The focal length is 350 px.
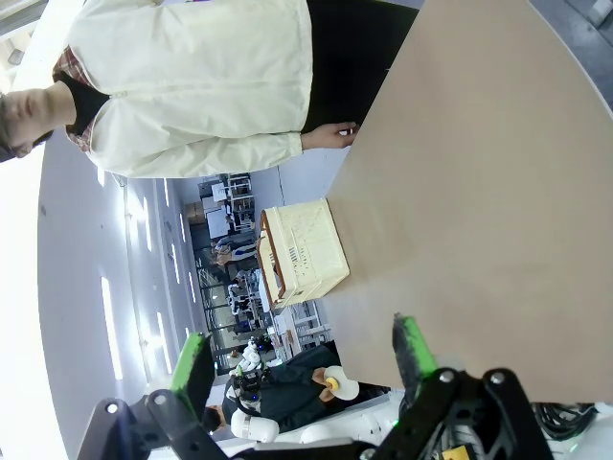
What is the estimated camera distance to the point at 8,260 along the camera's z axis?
1.72 meters

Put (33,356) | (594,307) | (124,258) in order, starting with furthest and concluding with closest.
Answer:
(124,258), (33,356), (594,307)

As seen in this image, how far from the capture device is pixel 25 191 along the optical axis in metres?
2.01

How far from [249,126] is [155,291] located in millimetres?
4193

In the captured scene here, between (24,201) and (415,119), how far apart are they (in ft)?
9.01

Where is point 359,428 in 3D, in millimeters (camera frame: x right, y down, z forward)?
(172, 611, 985)

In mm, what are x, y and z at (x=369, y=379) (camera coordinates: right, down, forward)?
(197, 441, 1005)

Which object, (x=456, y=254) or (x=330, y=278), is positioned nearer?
(x=456, y=254)

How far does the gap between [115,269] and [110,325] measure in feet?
2.63

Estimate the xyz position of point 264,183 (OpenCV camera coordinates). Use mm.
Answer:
(-615, -827, 5017)

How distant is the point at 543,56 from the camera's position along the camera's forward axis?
0.897 feet

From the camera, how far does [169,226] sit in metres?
4.81

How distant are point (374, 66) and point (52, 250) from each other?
2.74m

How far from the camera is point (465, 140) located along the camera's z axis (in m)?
0.44

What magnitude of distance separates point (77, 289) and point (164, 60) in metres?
2.73

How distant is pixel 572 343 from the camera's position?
0.31 m

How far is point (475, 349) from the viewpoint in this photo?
1.644 feet

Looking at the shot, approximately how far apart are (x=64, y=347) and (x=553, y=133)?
2899 mm

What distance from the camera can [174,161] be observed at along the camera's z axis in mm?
751

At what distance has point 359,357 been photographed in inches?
41.56

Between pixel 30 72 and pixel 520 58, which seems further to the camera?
pixel 30 72

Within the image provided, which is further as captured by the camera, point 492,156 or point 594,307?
point 492,156

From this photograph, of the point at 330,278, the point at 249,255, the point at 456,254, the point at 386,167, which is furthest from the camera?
the point at 249,255
